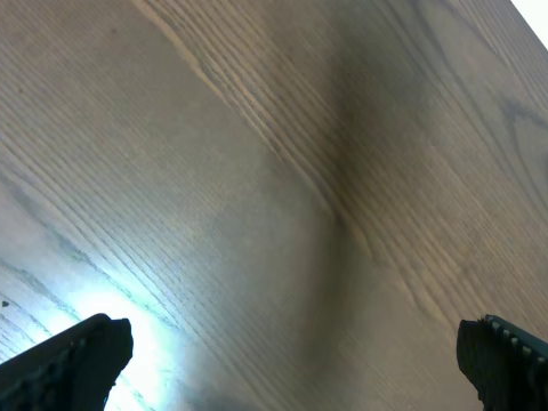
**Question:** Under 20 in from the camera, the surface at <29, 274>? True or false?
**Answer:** true

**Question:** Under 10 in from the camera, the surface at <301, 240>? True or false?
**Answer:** false

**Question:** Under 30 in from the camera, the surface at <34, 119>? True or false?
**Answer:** true

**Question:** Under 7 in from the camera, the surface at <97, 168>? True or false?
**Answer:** false

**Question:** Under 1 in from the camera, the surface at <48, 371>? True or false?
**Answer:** false

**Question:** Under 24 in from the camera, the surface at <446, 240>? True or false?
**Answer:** true

